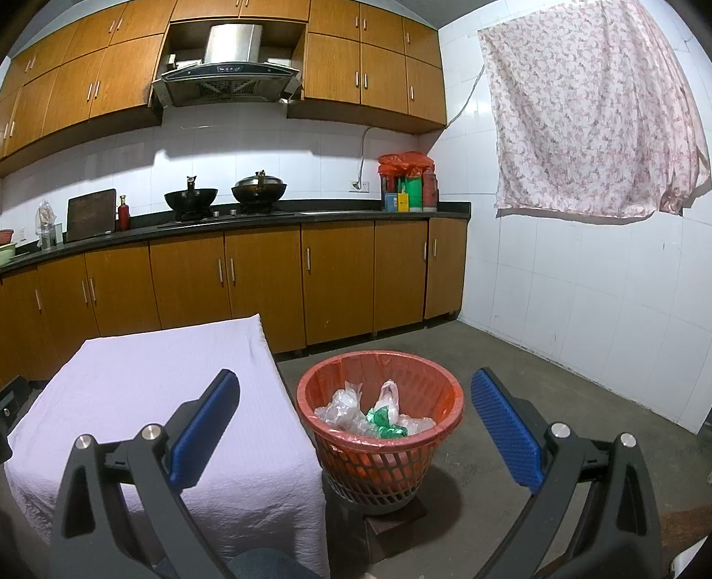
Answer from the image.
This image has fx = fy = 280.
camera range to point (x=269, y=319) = 1.39 m
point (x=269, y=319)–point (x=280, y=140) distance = 1.21 m
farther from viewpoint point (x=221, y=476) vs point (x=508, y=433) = point (x=221, y=476)
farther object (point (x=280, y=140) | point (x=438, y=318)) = point (x=438, y=318)
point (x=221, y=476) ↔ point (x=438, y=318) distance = 1.92 m
